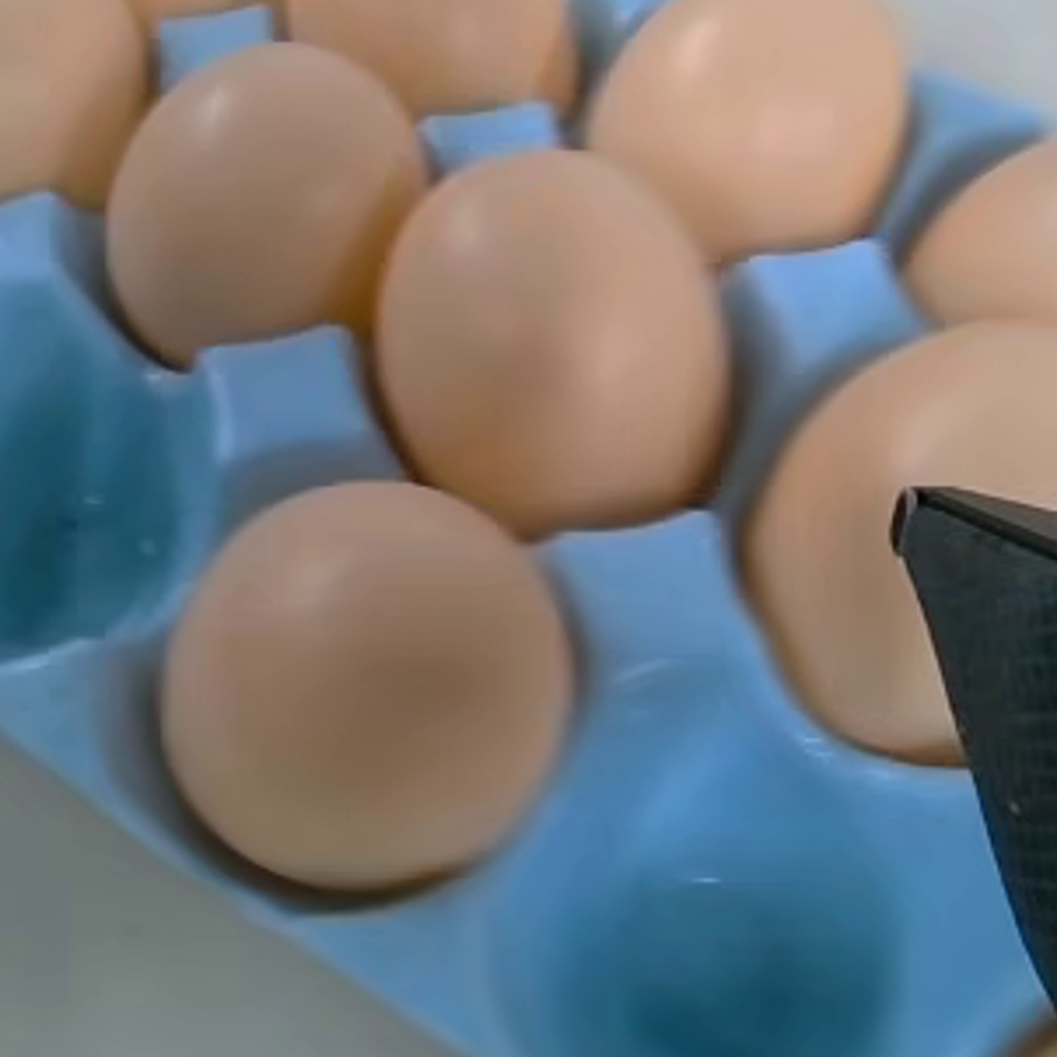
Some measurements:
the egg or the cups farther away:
the cups
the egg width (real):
37 mm
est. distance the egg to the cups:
62 mm
